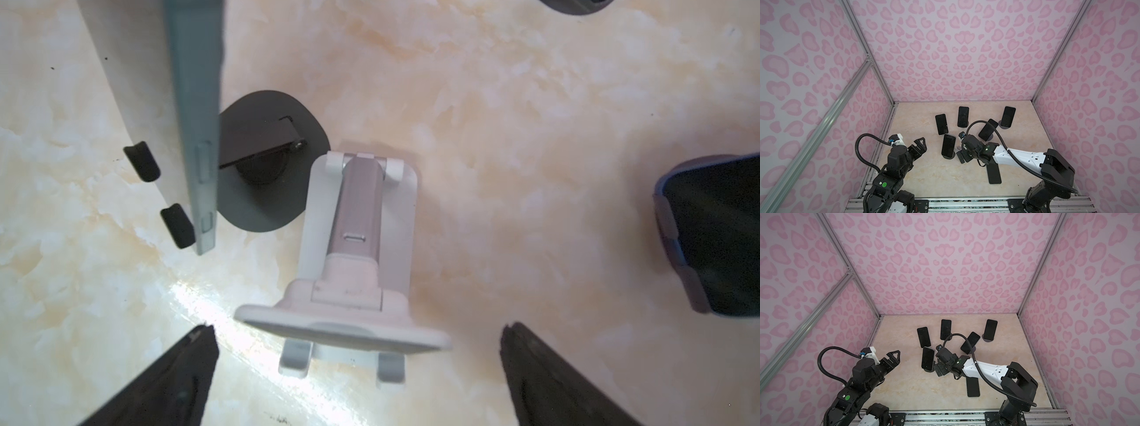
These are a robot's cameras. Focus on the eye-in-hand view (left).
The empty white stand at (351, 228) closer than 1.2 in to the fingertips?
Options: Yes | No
No
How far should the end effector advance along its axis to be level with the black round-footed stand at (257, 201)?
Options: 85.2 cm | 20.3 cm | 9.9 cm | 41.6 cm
9.9 cm
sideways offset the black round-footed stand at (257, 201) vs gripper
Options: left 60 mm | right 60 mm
left 60 mm
